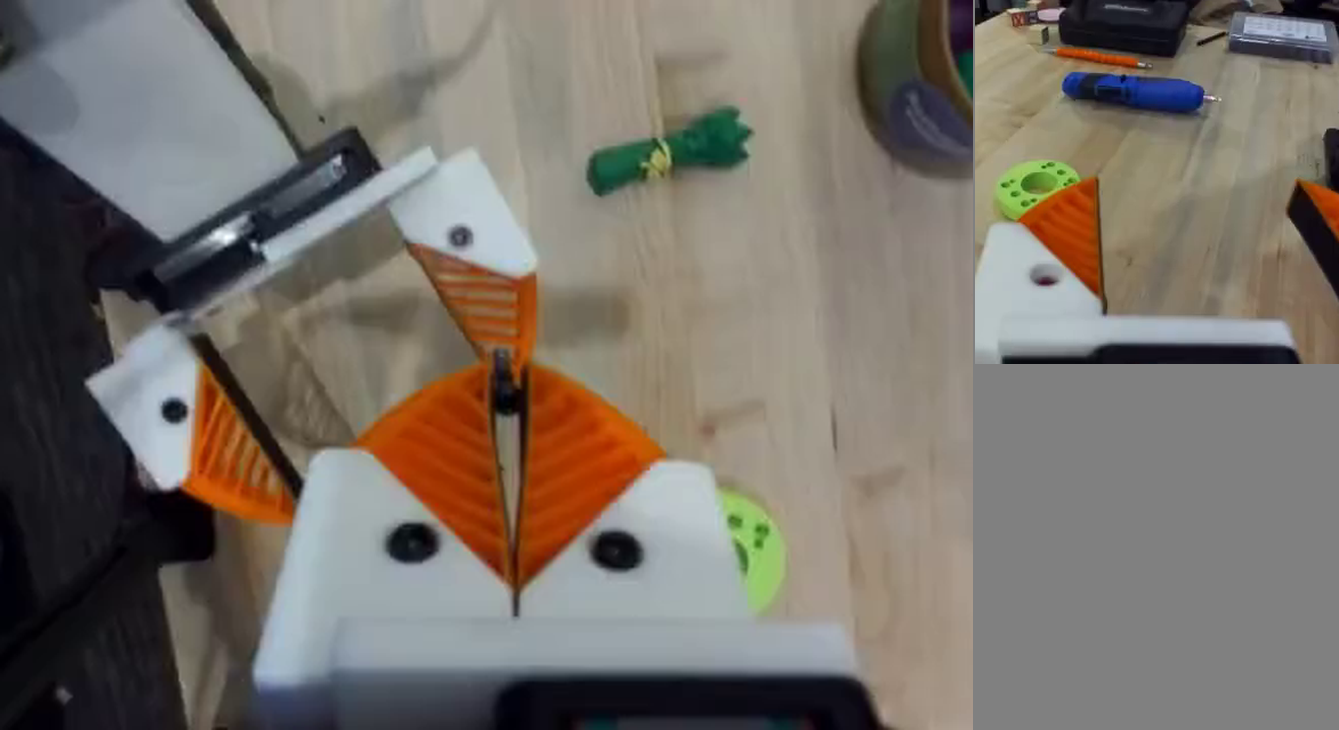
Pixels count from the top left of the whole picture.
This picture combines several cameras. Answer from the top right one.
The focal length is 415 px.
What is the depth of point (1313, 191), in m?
0.18
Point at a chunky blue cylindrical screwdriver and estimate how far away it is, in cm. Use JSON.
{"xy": [1130, 91], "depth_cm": 58.9}
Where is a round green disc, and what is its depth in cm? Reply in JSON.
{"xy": [1037, 185], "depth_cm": 45.4}
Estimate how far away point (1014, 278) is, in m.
0.13
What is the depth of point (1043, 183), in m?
0.45
